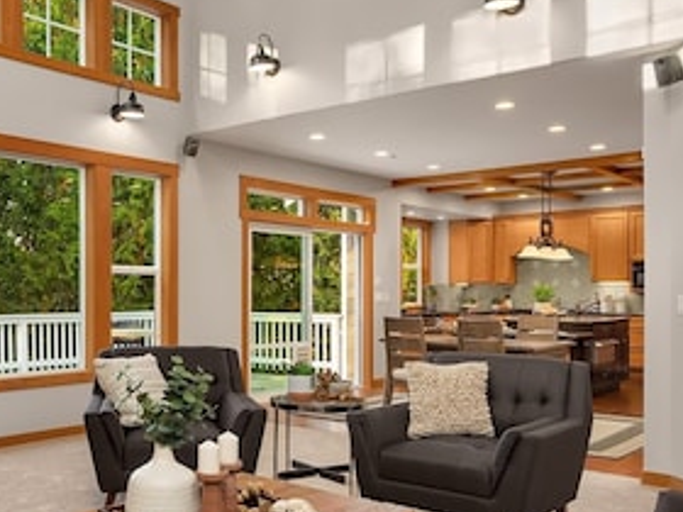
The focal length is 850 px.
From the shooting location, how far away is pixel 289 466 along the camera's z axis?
17.7ft

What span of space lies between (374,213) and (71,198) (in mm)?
4480

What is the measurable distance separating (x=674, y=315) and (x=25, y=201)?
4.48 metres

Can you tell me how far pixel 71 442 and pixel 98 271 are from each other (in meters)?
1.37

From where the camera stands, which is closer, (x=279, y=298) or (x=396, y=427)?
(x=396, y=427)

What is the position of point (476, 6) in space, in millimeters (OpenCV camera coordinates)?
(881, -1676, 5794)

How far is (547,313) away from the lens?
450 inches

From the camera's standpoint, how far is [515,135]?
7767 millimetres

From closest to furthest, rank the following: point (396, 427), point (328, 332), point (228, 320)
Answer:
1. point (396, 427)
2. point (228, 320)
3. point (328, 332)

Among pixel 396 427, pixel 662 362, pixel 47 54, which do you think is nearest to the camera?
pixel 396 427

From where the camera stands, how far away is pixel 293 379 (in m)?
5.10

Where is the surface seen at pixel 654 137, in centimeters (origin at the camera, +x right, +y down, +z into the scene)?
(183, -72, 539)

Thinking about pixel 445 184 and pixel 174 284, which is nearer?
pixel 174 284

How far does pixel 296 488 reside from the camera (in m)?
3.20

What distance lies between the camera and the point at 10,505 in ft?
14.4

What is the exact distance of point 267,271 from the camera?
29.5 ft

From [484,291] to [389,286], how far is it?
350 cm

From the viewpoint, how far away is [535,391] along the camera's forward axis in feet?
14.3

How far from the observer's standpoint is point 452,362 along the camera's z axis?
4610 millimetres

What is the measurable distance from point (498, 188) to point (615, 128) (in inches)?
162

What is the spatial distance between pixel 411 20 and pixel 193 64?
2.24 m

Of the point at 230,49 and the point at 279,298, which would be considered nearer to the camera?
the point at 230,49

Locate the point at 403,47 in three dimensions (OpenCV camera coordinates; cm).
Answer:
(42, -149, 612)
